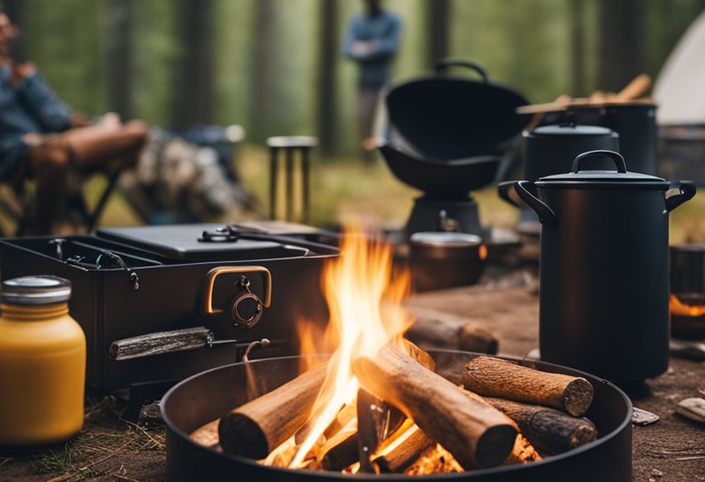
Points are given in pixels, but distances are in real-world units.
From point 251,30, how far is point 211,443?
72.5 ft

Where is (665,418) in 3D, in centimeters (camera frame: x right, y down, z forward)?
(99, 57, 266)

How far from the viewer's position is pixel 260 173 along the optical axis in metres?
9.35

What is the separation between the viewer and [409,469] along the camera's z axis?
207 cm

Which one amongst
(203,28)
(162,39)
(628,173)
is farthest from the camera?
(162,39)

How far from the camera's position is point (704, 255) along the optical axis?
137 inches

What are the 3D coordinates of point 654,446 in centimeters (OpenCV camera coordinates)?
(86, 59, 239)

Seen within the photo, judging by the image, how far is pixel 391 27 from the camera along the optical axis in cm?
863

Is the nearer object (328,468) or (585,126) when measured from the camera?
(328,468)

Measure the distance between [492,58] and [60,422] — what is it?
21024 mm

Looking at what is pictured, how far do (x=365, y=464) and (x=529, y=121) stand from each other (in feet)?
9.15

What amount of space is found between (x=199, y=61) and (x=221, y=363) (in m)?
9.85

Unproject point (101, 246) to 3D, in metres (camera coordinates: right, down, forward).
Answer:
(-0.88, 0.02, 3.12)

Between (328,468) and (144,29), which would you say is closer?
(328,468)

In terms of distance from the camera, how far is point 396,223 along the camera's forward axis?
5.64 m

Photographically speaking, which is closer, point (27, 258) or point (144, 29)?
point (27, 258)

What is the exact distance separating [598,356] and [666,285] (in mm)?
316

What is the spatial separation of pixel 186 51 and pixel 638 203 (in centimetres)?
1031

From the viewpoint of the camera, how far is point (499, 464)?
192cm

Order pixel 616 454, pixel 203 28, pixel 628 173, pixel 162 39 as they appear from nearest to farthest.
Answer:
pixel 616 454, pixel 628 173, pixel 203 28, pixel 162 39

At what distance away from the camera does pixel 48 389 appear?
7.30ft

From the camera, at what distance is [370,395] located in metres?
2.14

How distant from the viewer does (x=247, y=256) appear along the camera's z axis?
277 centimetres
